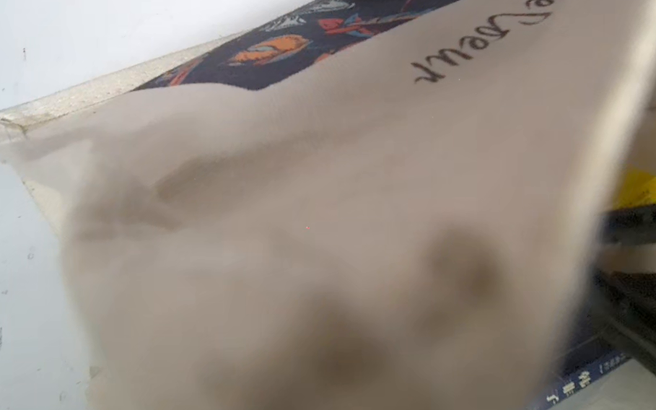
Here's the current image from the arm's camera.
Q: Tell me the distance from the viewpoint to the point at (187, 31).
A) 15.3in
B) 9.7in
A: A
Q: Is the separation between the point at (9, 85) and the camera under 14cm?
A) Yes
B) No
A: B
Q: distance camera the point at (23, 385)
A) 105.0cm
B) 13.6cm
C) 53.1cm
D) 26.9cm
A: D
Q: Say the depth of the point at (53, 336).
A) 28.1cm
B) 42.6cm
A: A
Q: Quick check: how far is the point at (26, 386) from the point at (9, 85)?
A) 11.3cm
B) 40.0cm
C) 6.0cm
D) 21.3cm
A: D
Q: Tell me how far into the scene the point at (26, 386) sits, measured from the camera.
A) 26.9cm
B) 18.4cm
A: A
